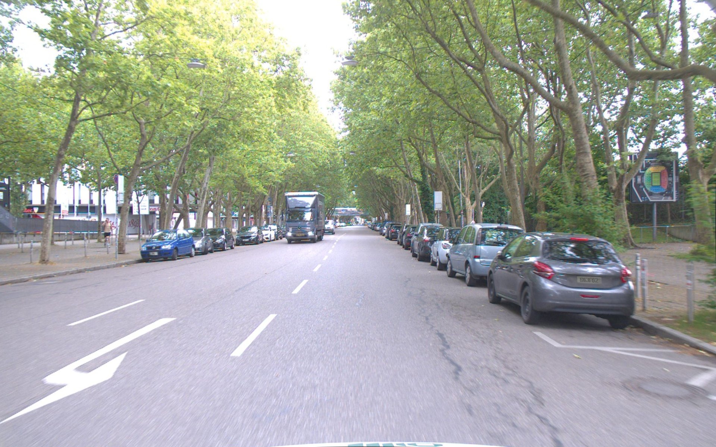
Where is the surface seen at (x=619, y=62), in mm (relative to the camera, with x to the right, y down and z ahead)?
(4707, -2753, 11061)

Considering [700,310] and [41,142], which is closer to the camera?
[700,310]

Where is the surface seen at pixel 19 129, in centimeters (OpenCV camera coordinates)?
(-1716, -432, 3000)

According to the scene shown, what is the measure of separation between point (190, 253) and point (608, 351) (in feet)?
83.7

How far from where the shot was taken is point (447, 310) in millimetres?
10904

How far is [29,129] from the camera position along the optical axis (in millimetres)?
30029

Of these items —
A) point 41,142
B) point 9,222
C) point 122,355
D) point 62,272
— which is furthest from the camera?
point 9,222

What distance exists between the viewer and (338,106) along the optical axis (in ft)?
173

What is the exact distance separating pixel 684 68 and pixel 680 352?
4.84m

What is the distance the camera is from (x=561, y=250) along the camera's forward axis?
9.55 metres

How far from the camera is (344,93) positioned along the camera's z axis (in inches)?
1730

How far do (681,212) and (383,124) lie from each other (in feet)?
66.6

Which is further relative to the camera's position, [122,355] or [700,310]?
[700,310]

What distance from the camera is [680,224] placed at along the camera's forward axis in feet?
113

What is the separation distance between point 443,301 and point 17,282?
13.5 meters

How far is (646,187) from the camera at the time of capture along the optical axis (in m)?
35.0

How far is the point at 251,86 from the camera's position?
33.4 m

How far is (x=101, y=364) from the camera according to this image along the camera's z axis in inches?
250

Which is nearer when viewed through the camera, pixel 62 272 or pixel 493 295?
pixel 493 295

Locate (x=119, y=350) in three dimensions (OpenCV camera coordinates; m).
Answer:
(-2.85, 1.45, 7.01)

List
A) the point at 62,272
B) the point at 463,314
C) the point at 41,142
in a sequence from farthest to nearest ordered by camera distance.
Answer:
the point at 41,142, the point at 62,272, the point at 463,314

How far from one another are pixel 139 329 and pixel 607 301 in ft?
22.9

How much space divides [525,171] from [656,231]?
521 inches
